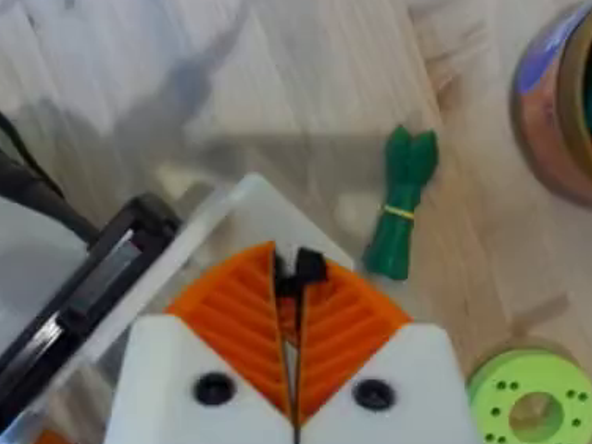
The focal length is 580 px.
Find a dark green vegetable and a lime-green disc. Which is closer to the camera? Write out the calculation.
Dark green vegetable: at (403, 200), depth: about 36.2 cm
Lime-green disc: at (532, 410), depth: about 40.9 cm
Depths: 36.2 < 40.9
Answer: dark green vegetable
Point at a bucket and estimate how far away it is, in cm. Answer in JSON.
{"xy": [545, 106], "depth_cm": 31.8}
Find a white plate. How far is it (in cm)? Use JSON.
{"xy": [243, 214], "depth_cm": 20.5}
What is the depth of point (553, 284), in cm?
39.7
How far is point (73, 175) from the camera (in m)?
0.377
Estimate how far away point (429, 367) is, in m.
0.142
